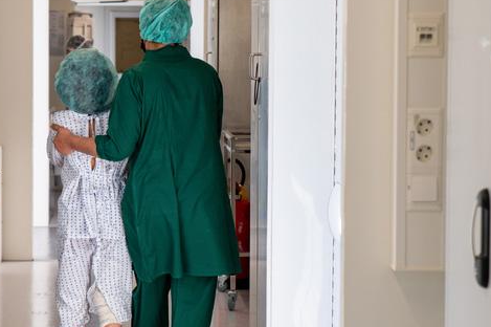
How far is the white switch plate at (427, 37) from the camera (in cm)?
277.7
